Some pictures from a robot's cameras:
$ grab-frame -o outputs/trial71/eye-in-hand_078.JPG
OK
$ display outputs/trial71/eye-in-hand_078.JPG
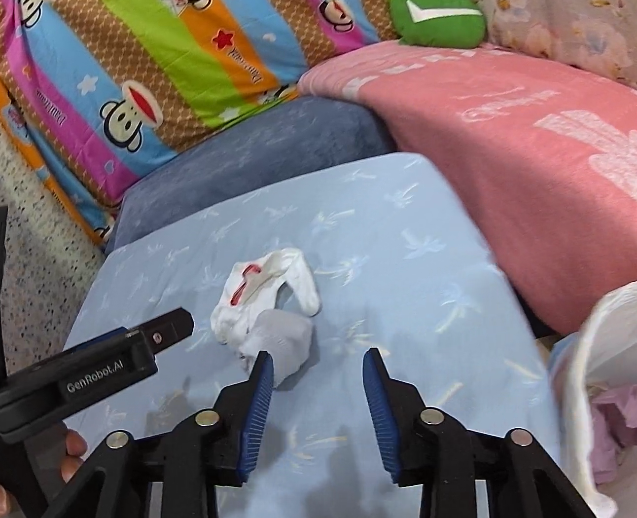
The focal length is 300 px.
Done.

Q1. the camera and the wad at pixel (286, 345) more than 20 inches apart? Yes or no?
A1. no

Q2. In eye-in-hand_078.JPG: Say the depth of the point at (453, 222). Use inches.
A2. Roughly 12.2 inches from the viewpoint.

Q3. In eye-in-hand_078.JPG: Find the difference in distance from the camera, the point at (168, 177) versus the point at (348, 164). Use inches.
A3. Close to 11.7 inches.

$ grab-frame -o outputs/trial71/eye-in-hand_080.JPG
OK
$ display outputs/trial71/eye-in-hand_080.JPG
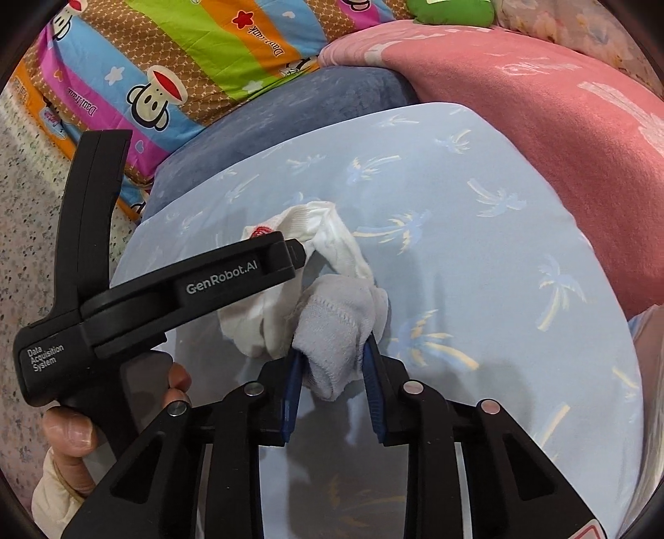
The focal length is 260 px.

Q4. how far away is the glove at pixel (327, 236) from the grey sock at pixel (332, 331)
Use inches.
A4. Somewhere around 3.0 inches.

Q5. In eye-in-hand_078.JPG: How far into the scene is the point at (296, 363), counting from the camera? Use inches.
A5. It's 8.8 inches away.

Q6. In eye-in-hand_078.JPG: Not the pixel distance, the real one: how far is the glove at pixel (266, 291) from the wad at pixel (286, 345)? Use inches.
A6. roughly 3.4 inches

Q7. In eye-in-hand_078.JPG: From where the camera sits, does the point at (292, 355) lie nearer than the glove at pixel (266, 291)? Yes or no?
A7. yes

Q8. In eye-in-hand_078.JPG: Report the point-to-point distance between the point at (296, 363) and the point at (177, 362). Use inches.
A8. roughly 6.1 inches

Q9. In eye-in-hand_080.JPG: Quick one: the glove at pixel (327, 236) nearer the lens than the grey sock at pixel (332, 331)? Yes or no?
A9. no

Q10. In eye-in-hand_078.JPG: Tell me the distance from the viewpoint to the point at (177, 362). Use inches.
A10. 11.4 inches or so.

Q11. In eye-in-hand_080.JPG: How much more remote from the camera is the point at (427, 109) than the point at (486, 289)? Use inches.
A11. 5.1 inches more distance.

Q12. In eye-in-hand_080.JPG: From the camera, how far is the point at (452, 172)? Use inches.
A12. The point at (452, 172) sits about 7.4 inches away.

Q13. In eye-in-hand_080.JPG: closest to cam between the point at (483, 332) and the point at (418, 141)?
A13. The point at (483, 332) is in front.

